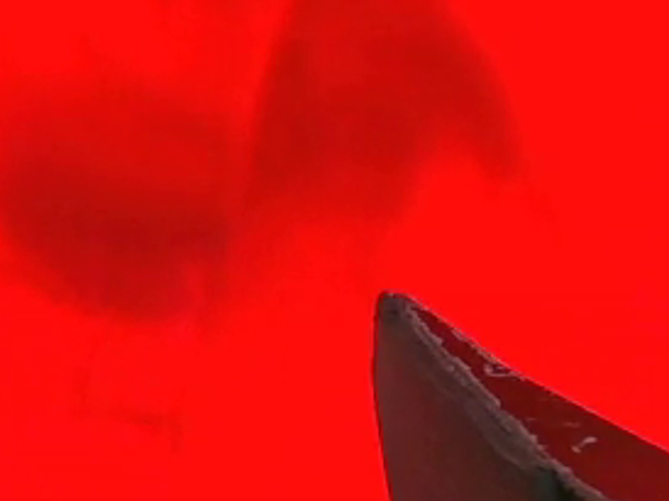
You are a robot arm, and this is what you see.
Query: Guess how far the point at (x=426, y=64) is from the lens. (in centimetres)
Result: 20.7 centimetres
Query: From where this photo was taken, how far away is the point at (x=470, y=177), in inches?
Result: 8.8 inches
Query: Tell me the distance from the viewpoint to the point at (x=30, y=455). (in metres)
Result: 0.220 metres
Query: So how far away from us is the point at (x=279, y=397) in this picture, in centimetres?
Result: 23.2 centimetres
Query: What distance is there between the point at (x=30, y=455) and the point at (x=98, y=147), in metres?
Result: 0.077 metres
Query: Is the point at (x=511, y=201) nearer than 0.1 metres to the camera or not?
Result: no
